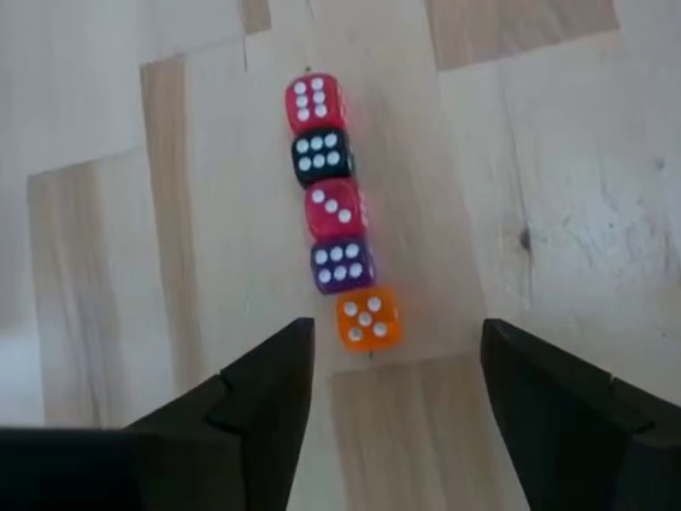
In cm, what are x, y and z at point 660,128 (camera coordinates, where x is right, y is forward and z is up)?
(7.8, 11.0, 3.1)

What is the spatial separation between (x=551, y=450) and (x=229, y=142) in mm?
111

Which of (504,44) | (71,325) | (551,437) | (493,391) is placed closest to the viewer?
(551,437)

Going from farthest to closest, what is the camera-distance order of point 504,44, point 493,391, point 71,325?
point 71,325 > point 504,44 > point 493,391

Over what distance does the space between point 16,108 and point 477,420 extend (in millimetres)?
170

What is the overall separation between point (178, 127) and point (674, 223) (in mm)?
136

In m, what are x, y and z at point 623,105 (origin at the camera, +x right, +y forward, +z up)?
(0.070, 0.112, 0.037)

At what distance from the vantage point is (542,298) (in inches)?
4.39

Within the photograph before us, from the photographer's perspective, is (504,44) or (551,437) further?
(504,44)

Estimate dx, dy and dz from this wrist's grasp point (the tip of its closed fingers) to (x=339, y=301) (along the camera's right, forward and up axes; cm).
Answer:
(-1.5, 0.3, 0.8)

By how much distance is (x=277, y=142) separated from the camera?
13.2 centimetres

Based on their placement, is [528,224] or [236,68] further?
[236,68]

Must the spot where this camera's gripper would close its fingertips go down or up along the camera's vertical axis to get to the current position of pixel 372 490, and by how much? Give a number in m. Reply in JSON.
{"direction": "down", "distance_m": 0.040}

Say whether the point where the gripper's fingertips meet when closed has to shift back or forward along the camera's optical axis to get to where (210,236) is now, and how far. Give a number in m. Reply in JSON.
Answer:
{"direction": "forward", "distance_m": 0.025}

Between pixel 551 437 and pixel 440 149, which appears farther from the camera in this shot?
pixel 440 149

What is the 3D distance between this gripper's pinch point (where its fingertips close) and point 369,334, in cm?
0.8

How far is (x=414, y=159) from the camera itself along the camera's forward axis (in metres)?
0.12

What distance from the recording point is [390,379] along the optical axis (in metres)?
0.12

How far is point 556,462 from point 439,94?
0.09m

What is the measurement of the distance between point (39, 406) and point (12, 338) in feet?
0.07

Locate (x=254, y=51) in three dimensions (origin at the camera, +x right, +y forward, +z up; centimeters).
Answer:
(-2.5, 13.7, 6.0)

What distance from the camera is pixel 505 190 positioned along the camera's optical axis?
0.12m

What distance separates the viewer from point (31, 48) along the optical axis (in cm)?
15.6

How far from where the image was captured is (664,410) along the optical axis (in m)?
0.06

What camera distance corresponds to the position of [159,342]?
13.4 cm

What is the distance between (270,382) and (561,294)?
76mm

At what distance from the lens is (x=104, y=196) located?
14.3cm
